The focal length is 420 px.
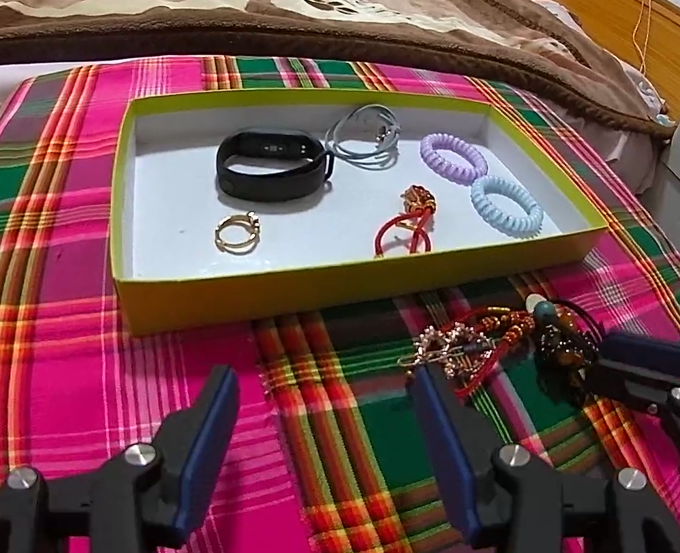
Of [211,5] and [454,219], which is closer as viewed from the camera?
[454,219]

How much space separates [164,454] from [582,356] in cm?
18.1

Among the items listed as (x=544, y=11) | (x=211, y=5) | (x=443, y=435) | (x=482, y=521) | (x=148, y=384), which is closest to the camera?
(x=482, y=521)

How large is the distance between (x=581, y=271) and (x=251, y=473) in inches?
9.25

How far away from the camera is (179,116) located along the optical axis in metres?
0.237

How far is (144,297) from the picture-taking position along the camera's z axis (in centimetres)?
14.1

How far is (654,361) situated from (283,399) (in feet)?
0.566

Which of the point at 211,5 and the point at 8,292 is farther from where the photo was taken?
the point at 211,5

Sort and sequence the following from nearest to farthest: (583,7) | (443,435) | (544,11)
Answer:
1. (443,435)
2. (544,11)
3. (583,7)

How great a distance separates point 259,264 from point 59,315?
9.6 cm

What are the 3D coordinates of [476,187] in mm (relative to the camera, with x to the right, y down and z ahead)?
(91, -59, 265)

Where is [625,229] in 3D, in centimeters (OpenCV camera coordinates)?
(24.8, -3.9, 30.1)

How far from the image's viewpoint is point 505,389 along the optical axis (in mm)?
178

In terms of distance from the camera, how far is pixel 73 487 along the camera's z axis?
0.067 metres

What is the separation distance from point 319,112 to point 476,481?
0.837 feet

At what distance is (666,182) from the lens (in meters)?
0.777

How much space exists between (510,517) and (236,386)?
8.1 centimetres

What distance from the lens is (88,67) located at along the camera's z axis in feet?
0.974

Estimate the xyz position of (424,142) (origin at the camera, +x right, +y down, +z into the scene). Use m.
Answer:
(0.062, -0.097, 0.290)

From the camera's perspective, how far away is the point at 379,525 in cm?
13.0

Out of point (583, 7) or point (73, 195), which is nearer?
point (73, 195)

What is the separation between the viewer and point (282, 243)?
0.205 metres

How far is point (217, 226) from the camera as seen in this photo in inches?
7.87
